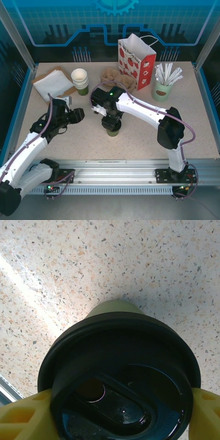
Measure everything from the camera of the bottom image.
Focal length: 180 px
### which one is more distant the point at (x=210, y=297) or the point at (x=121, y=410)
The point at (x=210, y=297).

### i need the depth for the point at (x=106, y=329)
I need it in cm. Don't use digits.
Eight centimetres.

### distance from camera to the lid at (x=121, y=370)? I need it in cm. Don't use digits.
Eight centimetres.

### Which is nearer to the camera, would you say: the point at (x=153, y=231) or the point at (x=187, y=319)?
The point at (x=153, y=231).

### please estimate depth for the point at (x=82, y=281)
I need it in cm. Don't use digits.
Eighteen centimetres.

### i need the depth for the point at (x=66, y=339)
I need it in cm. Don't use digits.
Eight centimetres.

### Judging from the image, how far is the point at (x=210, y=297) from the lid at (x=121, y=370)? I need it in cm. Don't use digits.
Sixteen centimetres.

